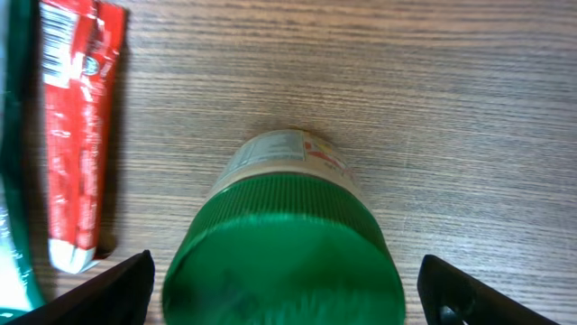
**Question:** Which has less clearance from the photo's bottom edge, the green packet near (x=21, y=297) or the barcode near (x=59, y=19)?
**Answer:** The green packet.

**Question:** For a person standing where the camera is and facing the same way, which hand, right or left, is nearer to the barcode near (x=59, y=19)?
**Answer:** Left.

